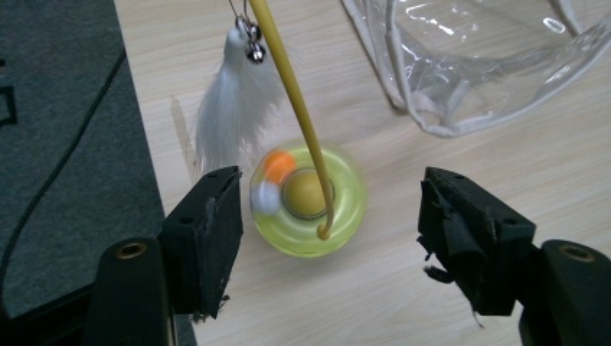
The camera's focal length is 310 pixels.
Q1. How distant is the toy near [306, 199] from the surface at [470, 323], in inches? Round it. Number only.
A1. 7

Q2. camera to the surface at [542, 165] distance pls
(in inches) Round it. Number only.
A2. 12

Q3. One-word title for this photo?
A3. Playtime

Q4. What is the distance between the camera and the toy near [306, 199], in inches? Round it. Number only.
A4. 9

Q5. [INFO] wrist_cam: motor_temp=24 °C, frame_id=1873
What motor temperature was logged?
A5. The logged motor temperature was 24 °C.

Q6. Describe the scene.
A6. A black two-fingered gripper is open above a pale wood-grain surface. Between its fingers is a round green object with orange and white balls, with a yellow stick hanging over it and a white feather beside it. A clear plastic item with white edging lies at the top right, and a dark grey floor shows on the left.

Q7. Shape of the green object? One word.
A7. Round

